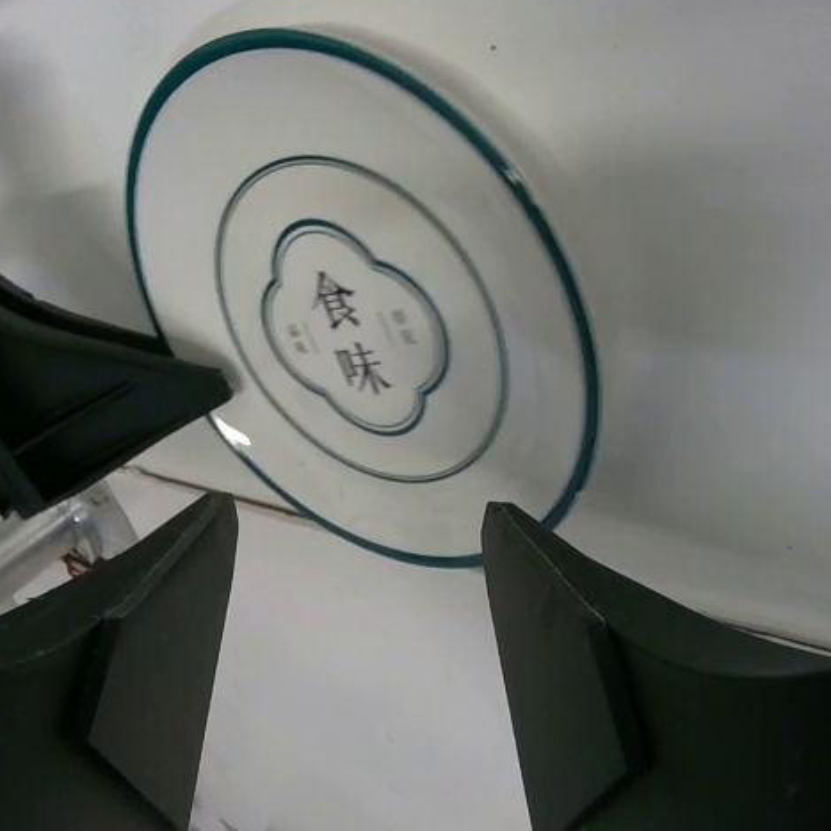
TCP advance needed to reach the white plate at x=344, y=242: 98 millimetres.
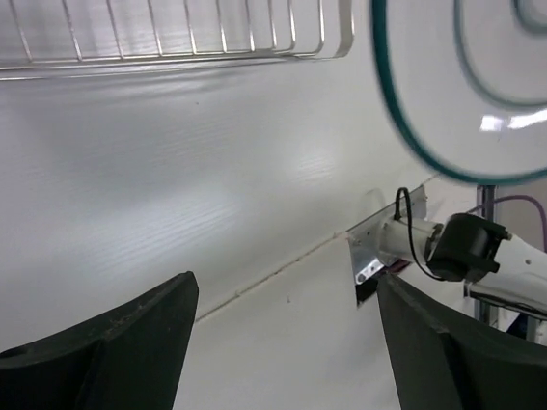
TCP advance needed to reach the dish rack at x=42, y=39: 191 millimetres.
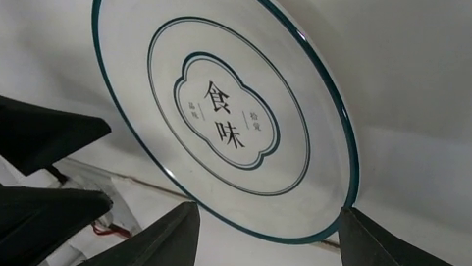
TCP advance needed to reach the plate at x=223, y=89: 85 millimetres.
